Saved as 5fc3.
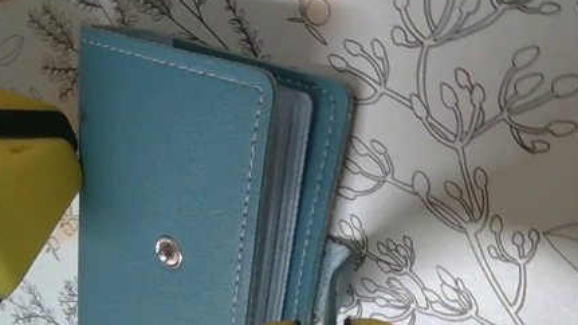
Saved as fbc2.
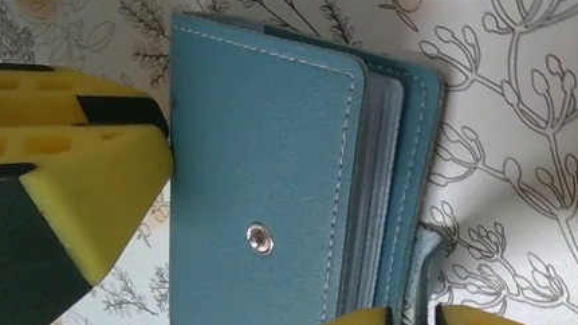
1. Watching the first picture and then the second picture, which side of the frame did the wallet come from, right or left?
left
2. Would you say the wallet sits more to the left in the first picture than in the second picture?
yes
